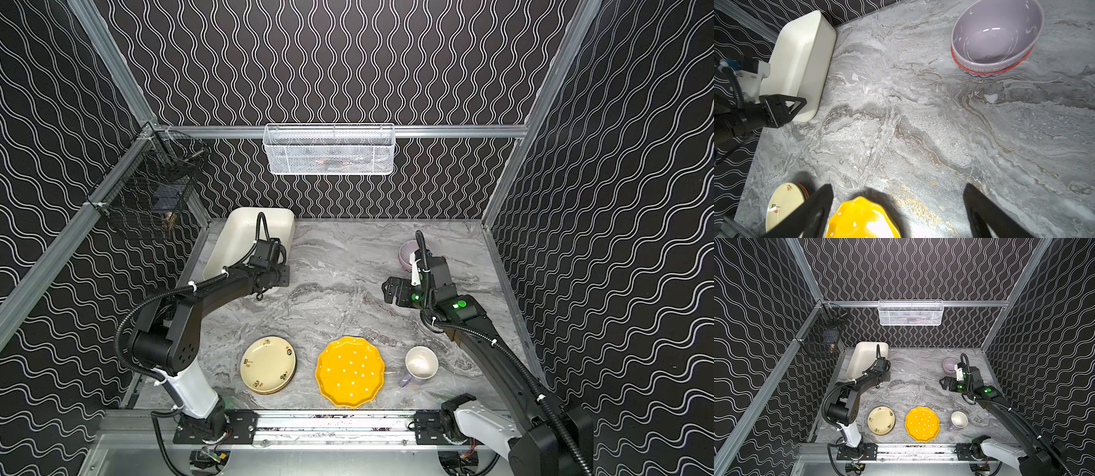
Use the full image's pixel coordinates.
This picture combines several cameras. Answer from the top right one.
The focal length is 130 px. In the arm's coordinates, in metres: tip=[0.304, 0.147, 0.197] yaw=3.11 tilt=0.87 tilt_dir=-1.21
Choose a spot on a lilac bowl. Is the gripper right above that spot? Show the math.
Lilac bowl: at (996, 30)
Where the gripper would land: (936, 173)
Error right in the picture ≈ 0.133 m
Error up in the picture ≈ 0.228 m
Picture right, in the arm's axes = (cos(yaw), sin(yaw)) = (cos(3.11), sin(3.11)) = (-1.000, 0.032)
Picture up, in the arm's axes = (-sin(yaw), cos(yaw)) = (-0.032, -1.000)
Move = error right × picture right + error up × picture up = 0.133 × (-1.000, 0.032) + 0.228 × (-0.032, -1.000) = (-0.140, -0.224) m
New position = tip + move = (0.304, 0.147) + (-0.140, -0.224) = (0.164, -0.077) m
Length of the move = √((-0.140)² + (-0.224)²) = 0.264 m
Lined up (within 0.02 m)? 0.264 ≥ 0.02, so no
